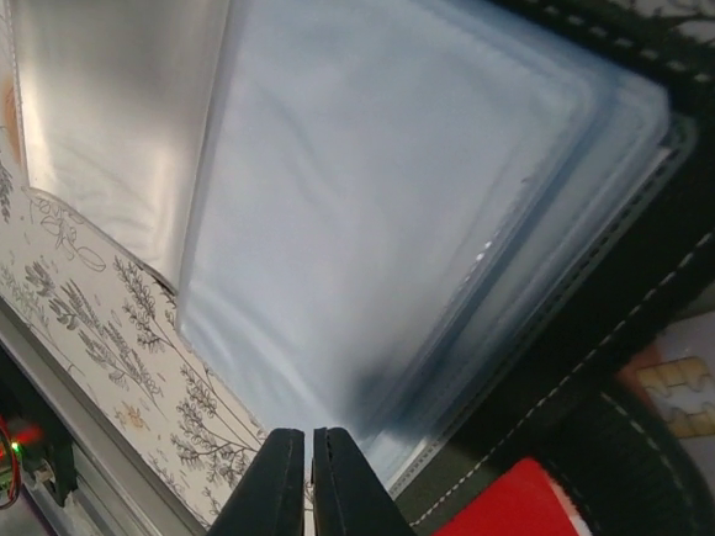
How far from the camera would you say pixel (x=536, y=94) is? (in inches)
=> 2.5 inches
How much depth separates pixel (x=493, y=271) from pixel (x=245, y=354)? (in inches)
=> 1.6 inches
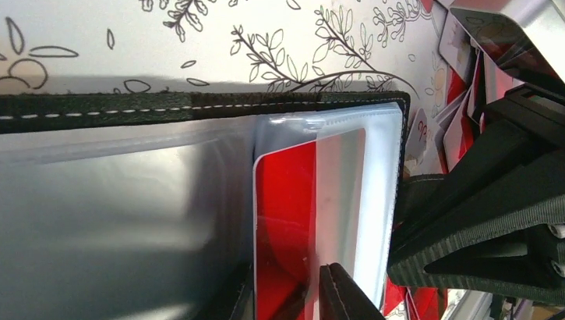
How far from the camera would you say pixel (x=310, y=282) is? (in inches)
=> 4.2 inches
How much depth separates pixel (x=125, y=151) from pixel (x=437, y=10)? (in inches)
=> 3.4 inches
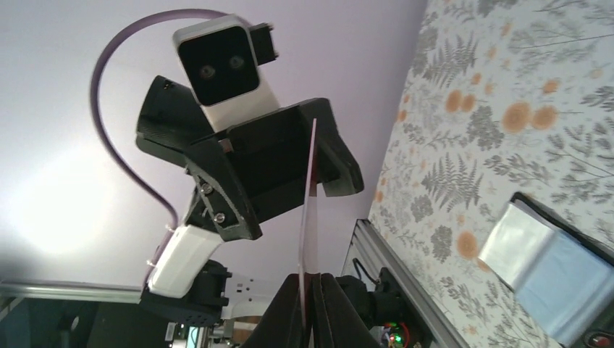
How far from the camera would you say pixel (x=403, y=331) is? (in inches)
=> 22.0 inches
